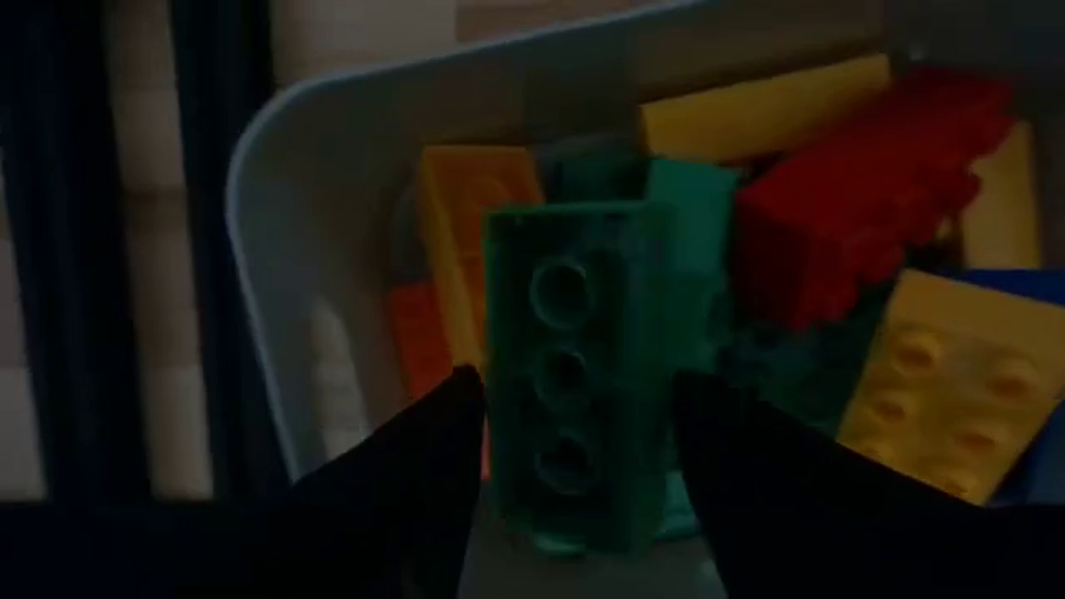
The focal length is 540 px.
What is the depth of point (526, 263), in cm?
9.5
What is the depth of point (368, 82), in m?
0.099
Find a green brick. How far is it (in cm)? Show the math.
Location: (578, 257)
Edges: (579, 205), (579, 544)
Size in the image = 544 - 205 = 339 px
True size ≈ 6.2 cm
Depth = focal length * true size / size in the image = 540 * 6.2 / 339 = 9.9 cm
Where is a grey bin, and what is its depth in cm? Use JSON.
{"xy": [556, 84], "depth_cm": 12.0}
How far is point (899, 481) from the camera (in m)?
0.063
